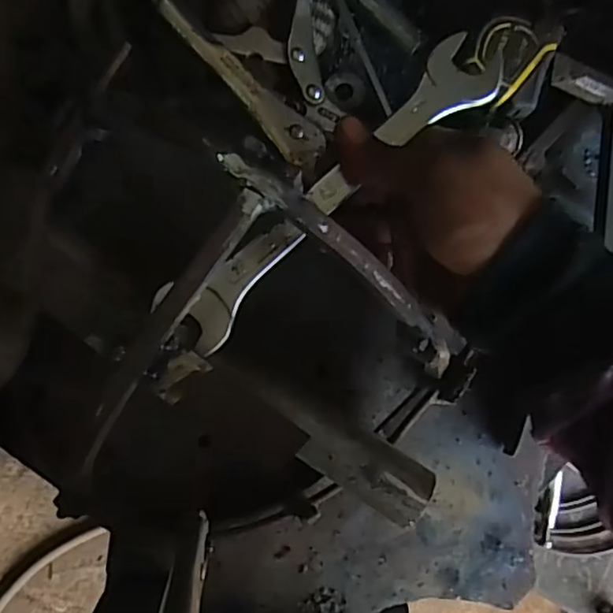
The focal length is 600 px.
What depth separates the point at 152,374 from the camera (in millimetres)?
252

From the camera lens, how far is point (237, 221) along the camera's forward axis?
240 millimetres

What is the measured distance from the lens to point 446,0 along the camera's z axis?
0.41 m

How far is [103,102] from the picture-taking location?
34.2 cm

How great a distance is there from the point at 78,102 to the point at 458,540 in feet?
1.08

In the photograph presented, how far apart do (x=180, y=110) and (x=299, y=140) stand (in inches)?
2.80

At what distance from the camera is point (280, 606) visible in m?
0.34

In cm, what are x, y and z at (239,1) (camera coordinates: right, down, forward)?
(-4.0, -18.2, 35.7)

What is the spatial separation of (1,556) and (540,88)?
1.20 m

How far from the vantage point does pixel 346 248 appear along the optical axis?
0.24 metres

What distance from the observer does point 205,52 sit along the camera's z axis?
0.34 meters

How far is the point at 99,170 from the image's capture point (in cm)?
35.0

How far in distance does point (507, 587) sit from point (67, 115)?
0.36 meters

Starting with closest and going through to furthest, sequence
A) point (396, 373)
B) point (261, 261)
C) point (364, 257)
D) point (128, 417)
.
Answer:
point (364, 257)
point (261, 261)
point (128, 417)
point (396, 373)

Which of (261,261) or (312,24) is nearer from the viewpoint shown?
(261,261)

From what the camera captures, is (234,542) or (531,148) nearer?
(234,542)

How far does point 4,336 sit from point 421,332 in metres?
0.20

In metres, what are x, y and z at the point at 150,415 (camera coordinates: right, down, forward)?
(-0.083, 0.058, 0.318)

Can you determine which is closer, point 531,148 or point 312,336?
point 312,336

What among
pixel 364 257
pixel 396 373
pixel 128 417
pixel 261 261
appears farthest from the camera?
pixel 396 373

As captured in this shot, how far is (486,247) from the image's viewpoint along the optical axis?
0.24 meters

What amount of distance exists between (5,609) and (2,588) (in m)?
0.04

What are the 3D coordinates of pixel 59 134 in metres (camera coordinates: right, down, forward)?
(-0.135, -0.094, 0.327)
